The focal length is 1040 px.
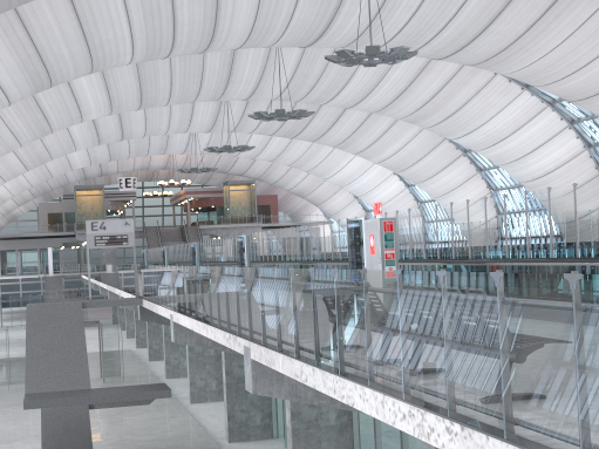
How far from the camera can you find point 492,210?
21.6 meters

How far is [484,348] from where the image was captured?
21.9 ft

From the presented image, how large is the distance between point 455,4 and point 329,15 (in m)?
5.99

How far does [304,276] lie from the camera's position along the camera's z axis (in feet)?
37.7

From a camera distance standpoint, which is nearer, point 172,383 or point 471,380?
point 471,380

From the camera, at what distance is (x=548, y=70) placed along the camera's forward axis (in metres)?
54.9

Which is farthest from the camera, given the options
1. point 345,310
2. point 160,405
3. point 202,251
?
point 202,251

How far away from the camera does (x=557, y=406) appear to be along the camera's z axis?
5734 millimetres

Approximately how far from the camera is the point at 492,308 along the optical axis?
6.54 metres

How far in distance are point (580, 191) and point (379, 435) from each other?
843cm

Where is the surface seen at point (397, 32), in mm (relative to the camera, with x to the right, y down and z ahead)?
(4928, -9601, 52049)

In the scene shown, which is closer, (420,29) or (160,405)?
(160,405)

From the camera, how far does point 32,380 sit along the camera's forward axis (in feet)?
90.6

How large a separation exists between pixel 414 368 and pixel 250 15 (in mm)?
42115

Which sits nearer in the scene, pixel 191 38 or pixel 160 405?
pixel 160 405

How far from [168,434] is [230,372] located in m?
3.75

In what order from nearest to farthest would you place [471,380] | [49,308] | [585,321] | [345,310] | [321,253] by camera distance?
[585,321] < [471,380] < [345,310] < [49,308] < [321,253]

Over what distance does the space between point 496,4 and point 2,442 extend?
29.8 metres

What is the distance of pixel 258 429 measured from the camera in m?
35.2

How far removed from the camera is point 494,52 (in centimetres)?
5384

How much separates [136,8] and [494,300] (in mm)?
41346

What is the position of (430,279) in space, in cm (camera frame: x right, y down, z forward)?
(96, 41, 761)

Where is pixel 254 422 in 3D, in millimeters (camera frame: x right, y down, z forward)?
(-1506, 6716, 35144)
